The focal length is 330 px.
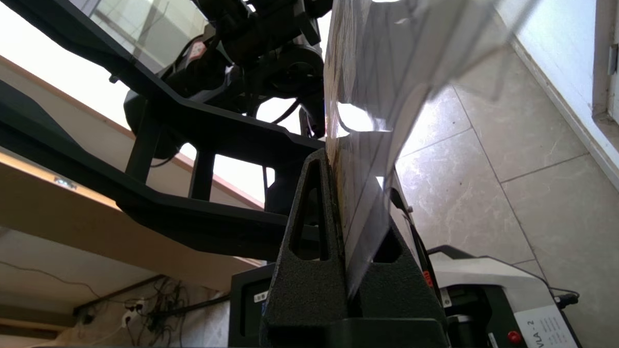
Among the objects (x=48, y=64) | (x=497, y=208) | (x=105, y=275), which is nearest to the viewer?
(x=48, y=64)

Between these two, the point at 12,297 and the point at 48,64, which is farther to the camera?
the point at 12,297

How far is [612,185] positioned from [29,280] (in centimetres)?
277.5

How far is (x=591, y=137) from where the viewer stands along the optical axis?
43.37 inches

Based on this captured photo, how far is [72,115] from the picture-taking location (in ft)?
3.325

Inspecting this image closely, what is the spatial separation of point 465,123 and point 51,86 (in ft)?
5.018

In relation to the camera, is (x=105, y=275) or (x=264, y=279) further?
(x=105, y=275)

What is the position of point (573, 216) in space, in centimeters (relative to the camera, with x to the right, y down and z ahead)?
(86.1, 13.7, 109.9)

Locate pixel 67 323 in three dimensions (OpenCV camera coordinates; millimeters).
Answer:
(-1746, 1080, 2388)

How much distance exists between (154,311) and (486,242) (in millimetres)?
1870

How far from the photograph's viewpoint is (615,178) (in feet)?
3.434

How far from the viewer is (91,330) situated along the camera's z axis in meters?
2.356

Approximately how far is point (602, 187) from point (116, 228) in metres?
1.681

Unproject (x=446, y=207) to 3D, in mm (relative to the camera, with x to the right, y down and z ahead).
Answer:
(554, 133, 1363)

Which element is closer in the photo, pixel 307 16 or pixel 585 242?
pixel 307 16

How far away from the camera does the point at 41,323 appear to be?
2.230 m

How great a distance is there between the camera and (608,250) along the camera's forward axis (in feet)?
3.315

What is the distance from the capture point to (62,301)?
2186 mm

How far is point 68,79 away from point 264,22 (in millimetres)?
872

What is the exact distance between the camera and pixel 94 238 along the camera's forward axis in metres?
1.255

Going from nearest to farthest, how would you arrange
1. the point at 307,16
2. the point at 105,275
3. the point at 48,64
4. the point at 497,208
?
the point at 307,16
the point at 48,64
the point at 497,208
the point at 105,275

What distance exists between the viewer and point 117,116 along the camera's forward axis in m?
1.077

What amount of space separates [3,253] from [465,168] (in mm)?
2260
